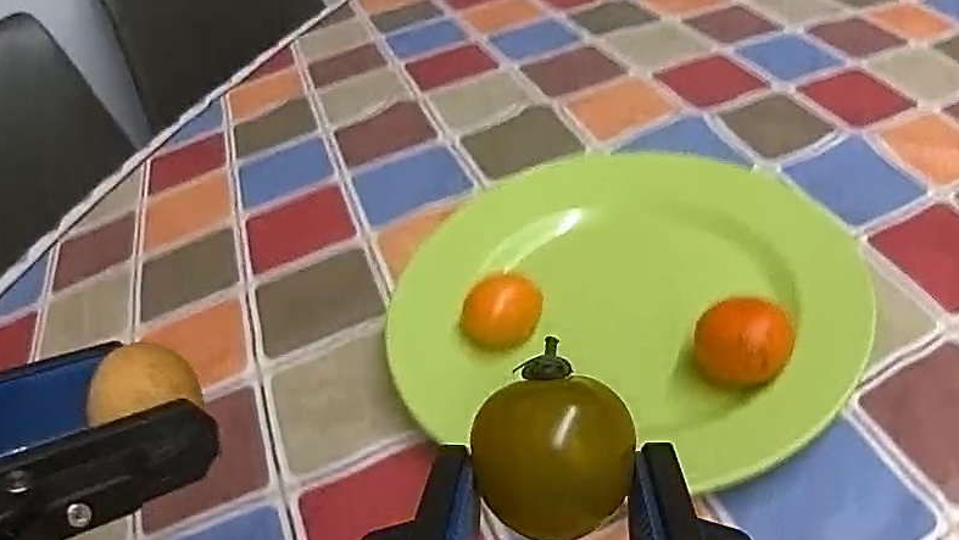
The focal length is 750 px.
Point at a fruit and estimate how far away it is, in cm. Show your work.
Pixel: (552, 444)
Opposite edges: (494, 394), (615, 513)
Apparent size = sqrt((615 - 494)**2 + (513 - 394)**2) = 170 px
Physical size ~ 2.7 cm
Distance = focal length * physical size / apparent size = 750 * 2.7 / 170 = 11.9 cm
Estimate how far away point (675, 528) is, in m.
0.095
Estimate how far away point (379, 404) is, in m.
0.328
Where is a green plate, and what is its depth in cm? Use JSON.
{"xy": [634, 245], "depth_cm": 38.2}
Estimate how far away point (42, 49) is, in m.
0.764
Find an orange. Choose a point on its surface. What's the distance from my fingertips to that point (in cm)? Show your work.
Where the fingertips would meet: pixel (560, 470), depth ~ 12.9 cm
Orange: pixel (505, 306), depth ~ 32.8 cm
Forward = object depth - fingertip depth = 32.8 - 12.9 = 19.9 cm
Right of the fingertips ~ -2.2 cm
Down from the fingertips ~ -1.8 cm
Distance = sqrt(forward**2 + right**2 + down**2) = sqrt(19.9**2 + (-2.2)**2 + (-1.8)**2) = 20.1 cm
